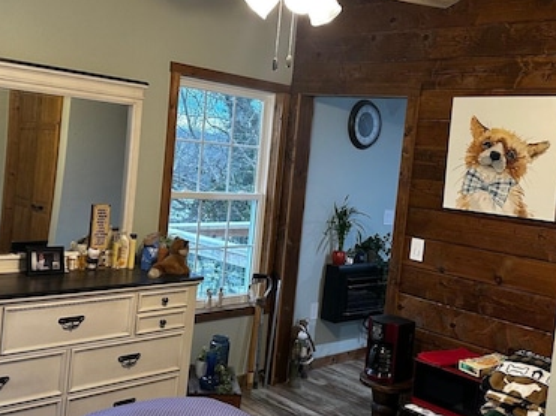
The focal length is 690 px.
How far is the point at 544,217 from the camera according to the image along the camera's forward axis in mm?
3286

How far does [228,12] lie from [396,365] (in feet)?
7.47

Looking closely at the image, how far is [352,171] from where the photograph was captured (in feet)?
16.7

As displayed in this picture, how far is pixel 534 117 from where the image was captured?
3.34 meters

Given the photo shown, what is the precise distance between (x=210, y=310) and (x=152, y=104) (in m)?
1.33

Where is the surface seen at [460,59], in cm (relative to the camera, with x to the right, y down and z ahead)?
(97, -79, 365)

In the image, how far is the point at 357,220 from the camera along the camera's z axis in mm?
5245

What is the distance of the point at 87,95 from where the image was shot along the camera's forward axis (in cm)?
361

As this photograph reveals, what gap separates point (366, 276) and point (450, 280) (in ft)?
5.14

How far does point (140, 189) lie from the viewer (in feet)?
12.9

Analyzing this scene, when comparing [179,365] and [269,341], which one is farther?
[269,341]

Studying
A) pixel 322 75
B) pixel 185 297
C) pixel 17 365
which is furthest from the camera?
pixel 322 75

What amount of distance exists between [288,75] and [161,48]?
37.9 inches

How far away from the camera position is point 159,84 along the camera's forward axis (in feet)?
12.9

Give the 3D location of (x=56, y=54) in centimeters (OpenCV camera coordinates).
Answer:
(-113, -79, 353)

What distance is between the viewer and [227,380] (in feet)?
13.4

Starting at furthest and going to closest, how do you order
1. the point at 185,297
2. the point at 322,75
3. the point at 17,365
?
the point at 322,75 > the point at 185,297 > the point at 17,365

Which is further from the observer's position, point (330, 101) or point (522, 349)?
point (330, 101)

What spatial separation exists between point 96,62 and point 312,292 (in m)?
2.28

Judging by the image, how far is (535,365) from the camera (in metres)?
3.12

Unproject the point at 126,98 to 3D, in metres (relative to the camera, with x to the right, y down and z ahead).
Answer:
(-0.82, -0.60, 3.75)

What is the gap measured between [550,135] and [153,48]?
7.08 ft
